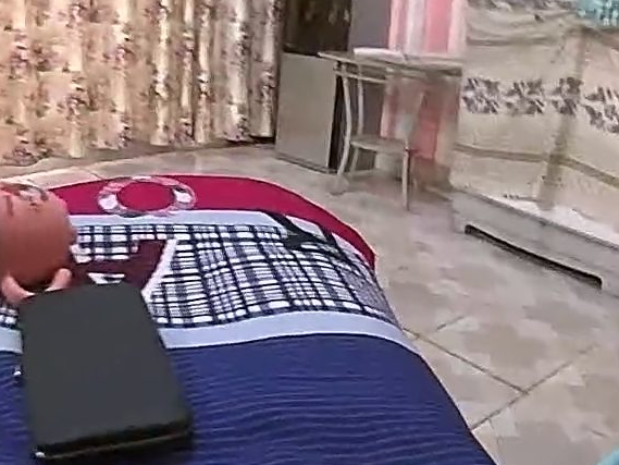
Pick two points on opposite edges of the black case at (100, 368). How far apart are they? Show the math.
True span ≈ 7.9 cm
Endpoints: (21, 380), (169, 359)
Span in the image = sqrt((169 - 21)^2 + (380 - 359)^2) = 149 px
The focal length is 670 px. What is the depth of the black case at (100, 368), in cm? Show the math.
Distance = focal length * true span / span in the image = 670 * 7.9 / 149 = 35.5 cm
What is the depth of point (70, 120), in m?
2.638
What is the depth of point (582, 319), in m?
1.655
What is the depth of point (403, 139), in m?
2.643
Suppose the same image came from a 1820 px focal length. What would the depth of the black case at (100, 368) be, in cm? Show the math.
Distance = focal length * true span / span in the image = 1820 * 7.9 / 149 = 96.5 cm
